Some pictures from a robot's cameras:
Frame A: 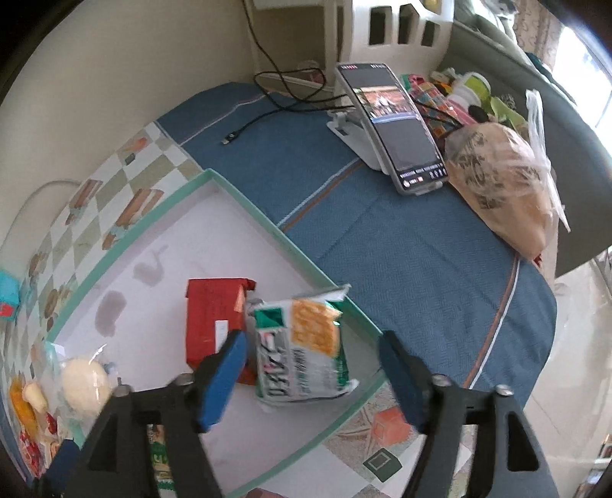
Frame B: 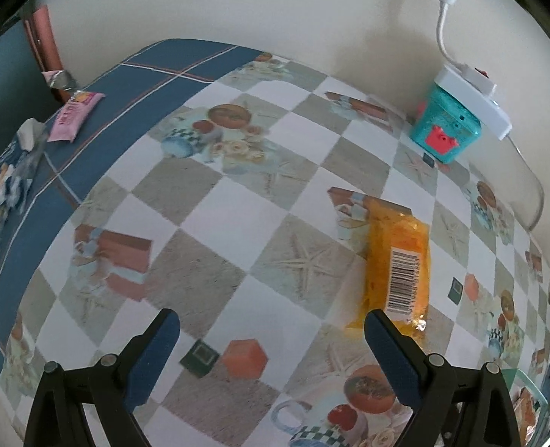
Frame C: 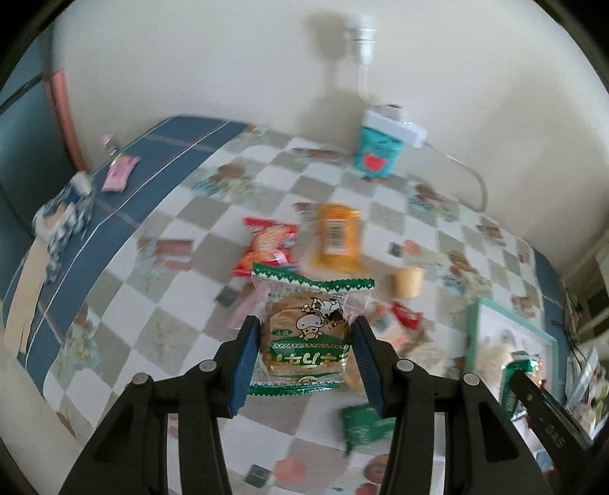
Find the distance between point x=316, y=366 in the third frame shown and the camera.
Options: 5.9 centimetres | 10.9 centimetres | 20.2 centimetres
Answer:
10.9 centimetres
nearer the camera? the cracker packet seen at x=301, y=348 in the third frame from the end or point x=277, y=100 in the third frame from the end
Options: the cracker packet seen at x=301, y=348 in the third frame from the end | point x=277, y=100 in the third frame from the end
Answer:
the cracker packet seen at x=301, y=348 in the third frame from the end
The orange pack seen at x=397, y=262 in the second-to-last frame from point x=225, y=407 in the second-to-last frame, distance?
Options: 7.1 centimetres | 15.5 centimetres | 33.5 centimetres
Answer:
15.5 centimetres
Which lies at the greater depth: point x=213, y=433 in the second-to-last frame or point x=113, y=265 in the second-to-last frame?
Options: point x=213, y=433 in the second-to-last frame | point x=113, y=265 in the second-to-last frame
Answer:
point x=113, y=265 in the second-to-last frame
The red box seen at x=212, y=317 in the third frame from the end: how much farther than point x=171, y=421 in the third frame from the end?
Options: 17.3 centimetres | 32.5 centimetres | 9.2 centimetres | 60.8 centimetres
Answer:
9.2 centimetres
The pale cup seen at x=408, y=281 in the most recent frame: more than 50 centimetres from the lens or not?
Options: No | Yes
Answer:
No
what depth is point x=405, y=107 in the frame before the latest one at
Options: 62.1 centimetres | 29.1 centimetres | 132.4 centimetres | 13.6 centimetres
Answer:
29.1 centimetres
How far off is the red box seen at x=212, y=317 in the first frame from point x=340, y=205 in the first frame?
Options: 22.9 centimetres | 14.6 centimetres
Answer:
14.6 centimetres
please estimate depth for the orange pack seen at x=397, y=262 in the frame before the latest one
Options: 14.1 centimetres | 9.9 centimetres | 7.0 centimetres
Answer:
14.1 centimetres
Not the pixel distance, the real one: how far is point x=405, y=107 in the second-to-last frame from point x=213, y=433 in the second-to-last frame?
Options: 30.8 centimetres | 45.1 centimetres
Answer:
45.1 centimetres
